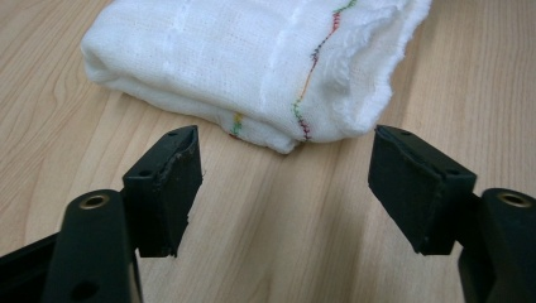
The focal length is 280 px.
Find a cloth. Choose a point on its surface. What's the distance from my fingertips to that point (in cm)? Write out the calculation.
Where the fingertips would meet: at (292, 156), depth ≈ 11.2 cm
Cloth: at (274, 67), depth ≈ 12.8 cm
Forward = object depth - fingertip depth = 12.8 - 11.2 = 1.6 cm
Right of the fingertips ≈ -0.7 cm
Down from the fingertips ≈ -4.1 cm
Total distance = √(forward² + right² + down²) = √(1.6² + (-0.7)² + (-4.1)²) = 4.5 cm
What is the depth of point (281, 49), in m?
0.132
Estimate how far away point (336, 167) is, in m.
0.131
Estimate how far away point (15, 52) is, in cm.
18.5
